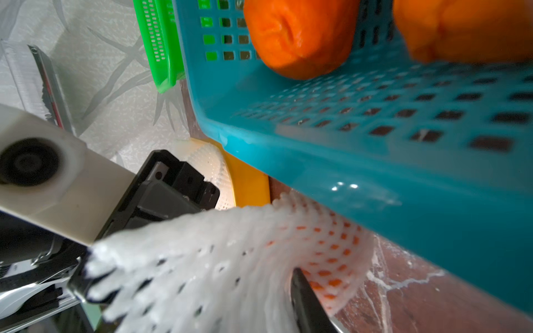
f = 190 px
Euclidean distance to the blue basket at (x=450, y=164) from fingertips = 8.6cm.
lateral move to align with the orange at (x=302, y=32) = Right 2.2cm.
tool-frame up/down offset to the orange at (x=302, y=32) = Up 10.3cm.
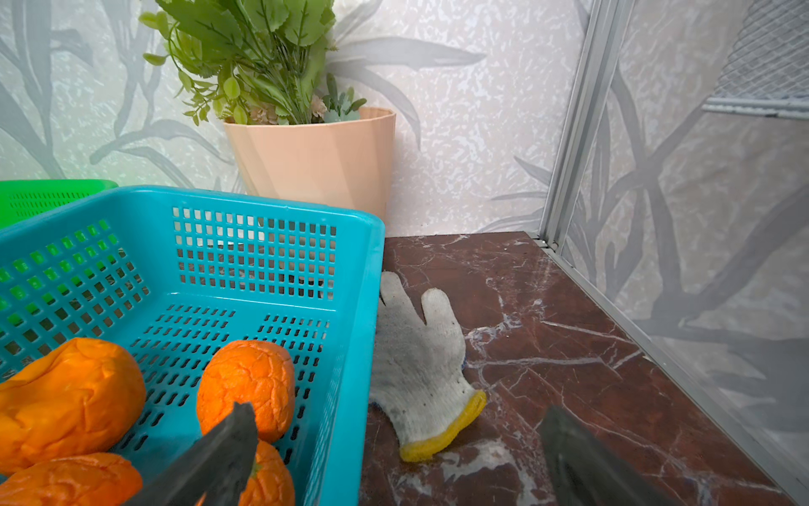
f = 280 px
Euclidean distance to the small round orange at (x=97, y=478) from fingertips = 15.3cm.
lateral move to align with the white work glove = Right 2.7cm.
